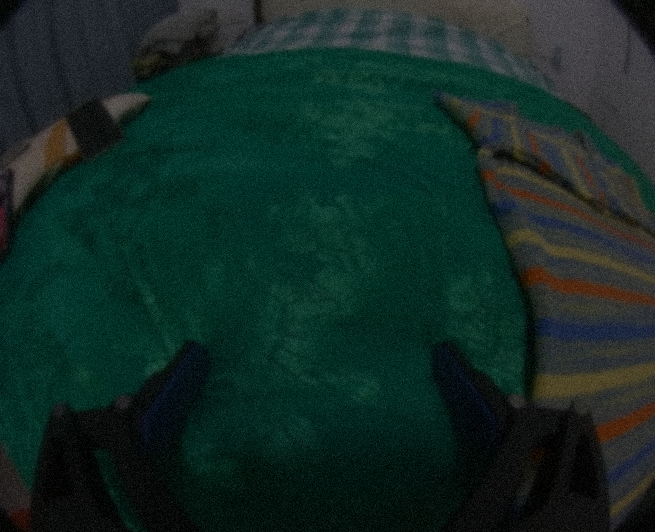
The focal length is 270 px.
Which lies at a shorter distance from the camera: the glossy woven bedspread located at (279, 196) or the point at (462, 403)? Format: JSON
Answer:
{"estimate": "point at (462, 403)"}
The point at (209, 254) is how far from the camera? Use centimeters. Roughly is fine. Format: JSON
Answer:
{"estimate_cm": 12}
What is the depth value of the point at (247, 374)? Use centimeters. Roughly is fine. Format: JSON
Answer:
{"estimate_cm": 9}
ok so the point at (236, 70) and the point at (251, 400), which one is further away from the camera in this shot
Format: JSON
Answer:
{"estimate": "point at (236, 70)"}
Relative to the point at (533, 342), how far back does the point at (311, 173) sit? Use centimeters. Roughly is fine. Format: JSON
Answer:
{"estimate_cm": 7}
